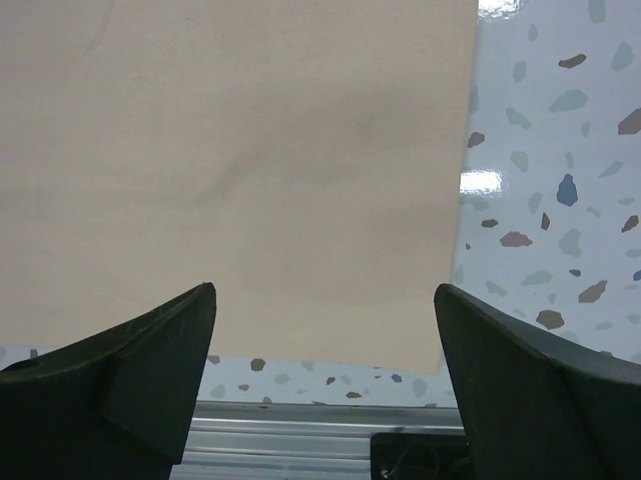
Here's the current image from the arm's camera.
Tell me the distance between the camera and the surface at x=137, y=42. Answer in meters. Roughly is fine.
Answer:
Approximately 0.24 m.
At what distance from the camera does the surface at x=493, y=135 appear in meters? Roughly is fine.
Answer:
Approximately 0.24 m.
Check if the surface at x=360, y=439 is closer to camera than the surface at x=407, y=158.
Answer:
No.
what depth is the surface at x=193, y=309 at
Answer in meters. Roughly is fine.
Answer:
Approximately 0.13 m.
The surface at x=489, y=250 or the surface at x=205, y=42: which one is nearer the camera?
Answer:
The surface at x=205, y=42.
